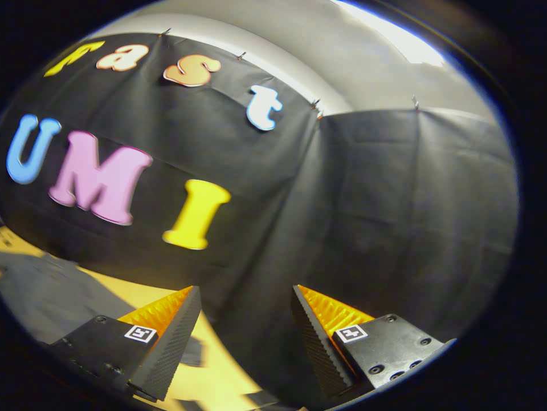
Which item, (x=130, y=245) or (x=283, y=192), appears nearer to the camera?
(x=130, y=245)

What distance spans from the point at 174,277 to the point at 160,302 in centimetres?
74.9

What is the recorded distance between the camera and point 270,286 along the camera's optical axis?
2.326 feet

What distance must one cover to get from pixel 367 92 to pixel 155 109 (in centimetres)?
200.4

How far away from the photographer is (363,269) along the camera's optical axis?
1.652ft

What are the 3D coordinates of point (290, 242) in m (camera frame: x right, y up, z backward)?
(0.076, -0.174, -0.751)

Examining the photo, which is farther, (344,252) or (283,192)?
(283,192)

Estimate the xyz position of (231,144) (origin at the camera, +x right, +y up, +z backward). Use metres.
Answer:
(-0.162, 0.283, -0.685)

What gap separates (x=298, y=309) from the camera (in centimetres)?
11.2

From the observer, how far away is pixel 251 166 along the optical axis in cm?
75.7

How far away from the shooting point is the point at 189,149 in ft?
1.97

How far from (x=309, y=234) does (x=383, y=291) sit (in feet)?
1.27

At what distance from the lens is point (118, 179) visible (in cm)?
46.9

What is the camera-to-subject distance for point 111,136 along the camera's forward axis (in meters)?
0.42

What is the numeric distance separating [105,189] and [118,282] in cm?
46.2

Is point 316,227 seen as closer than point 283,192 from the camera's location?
Yes

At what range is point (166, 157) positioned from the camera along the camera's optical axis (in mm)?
560

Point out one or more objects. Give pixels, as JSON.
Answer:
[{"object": "garment", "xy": [48, 291]}]
